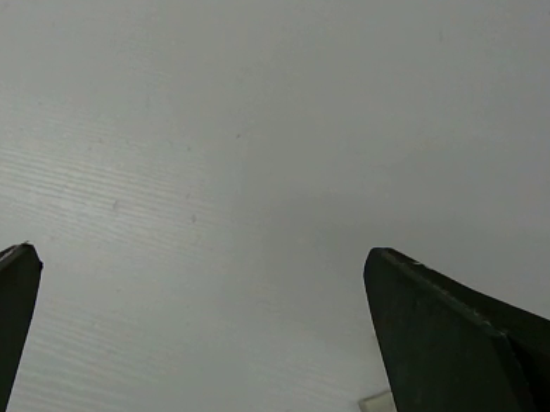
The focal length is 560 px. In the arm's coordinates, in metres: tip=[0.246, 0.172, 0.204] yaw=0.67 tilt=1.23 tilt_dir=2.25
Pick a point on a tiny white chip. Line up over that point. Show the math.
Tiny white chip: at (381, 408)
Spot straight below the gripper: (209, 339)
Gap right in the picture ≈ 0.101 m
Gap up in the picture ≈ -0.040 m
Picture right, in the arm's axes = (cos(yaw), sin(yaw)) = (cos(0.67), sin(0.67)) = (0.784, 0.621)
Picture up, in the arm's axes = (-sin(yaw), cos(yaw)) = (-0.621, 0.784)
Move = gap right × picture right + gap up × picture up = 0.101 × (0.784, 0.621) + (-0.040) × (-0.621, 0.784) = (0.104, 0.031) m
Target = tip + move = (0.246, 0.172) + (0.104, 0.031) = (0.350, 0.203) m
Length of the move = √(0.104² + 0.031²) = 0.109 m
Lined up before moving (within 0.02 m)? 0.109 ≥ 0.02, so no
